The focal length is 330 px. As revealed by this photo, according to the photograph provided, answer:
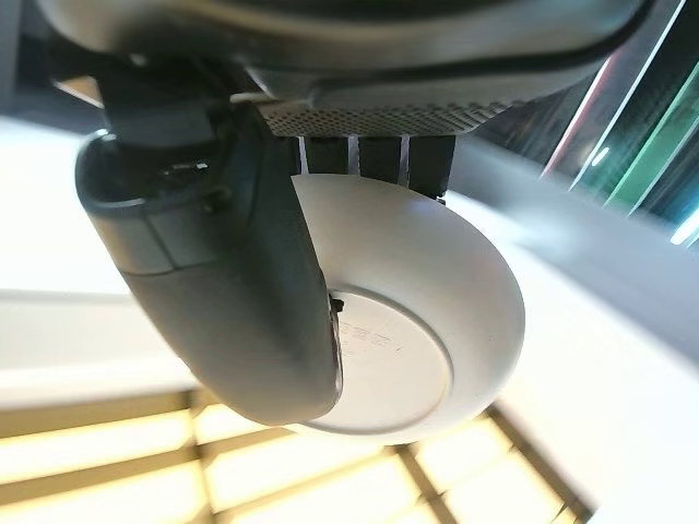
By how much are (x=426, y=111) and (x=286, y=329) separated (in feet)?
0.172

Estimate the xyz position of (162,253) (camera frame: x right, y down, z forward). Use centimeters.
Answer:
(-3.0, -0.3, 5.4)

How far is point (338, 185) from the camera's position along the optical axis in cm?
11.1

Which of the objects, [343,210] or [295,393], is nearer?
[295,393]

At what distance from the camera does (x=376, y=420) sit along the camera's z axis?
15.2 centimetres

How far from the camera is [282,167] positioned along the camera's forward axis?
0.059m

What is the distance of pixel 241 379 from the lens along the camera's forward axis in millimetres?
73

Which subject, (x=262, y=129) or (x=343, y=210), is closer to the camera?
(x=262, y=129)

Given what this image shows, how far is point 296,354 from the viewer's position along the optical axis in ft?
0.232

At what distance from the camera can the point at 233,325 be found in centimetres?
6.2

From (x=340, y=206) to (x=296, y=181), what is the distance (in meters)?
0.016

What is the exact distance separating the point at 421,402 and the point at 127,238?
0.408 feet

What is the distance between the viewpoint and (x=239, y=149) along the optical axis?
0.164 feet

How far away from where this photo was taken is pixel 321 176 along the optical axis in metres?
0.111

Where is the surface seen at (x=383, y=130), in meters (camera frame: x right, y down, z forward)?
(0.009, -0.036, 0.082)

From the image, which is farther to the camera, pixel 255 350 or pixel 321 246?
pixel 321 246

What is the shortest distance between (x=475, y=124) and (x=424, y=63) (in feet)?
0.131

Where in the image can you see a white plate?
(415, 317)
